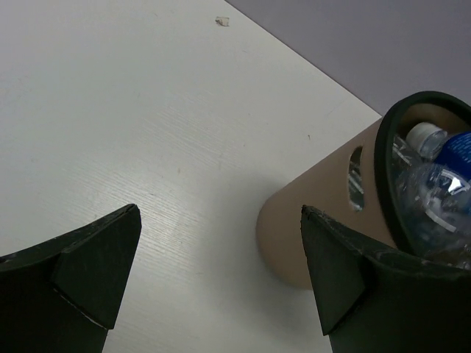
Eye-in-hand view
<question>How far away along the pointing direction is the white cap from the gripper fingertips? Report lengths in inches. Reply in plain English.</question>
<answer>Estimated 5.2 inches.</answer>
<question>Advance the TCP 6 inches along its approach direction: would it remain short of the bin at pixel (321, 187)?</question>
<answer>no</answer>
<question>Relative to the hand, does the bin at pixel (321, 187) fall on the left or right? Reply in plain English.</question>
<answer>The bin at pixel (321, 187)? right.</answer>
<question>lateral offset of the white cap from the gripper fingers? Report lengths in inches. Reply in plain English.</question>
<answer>Should be 7.5 inches right.</answer>
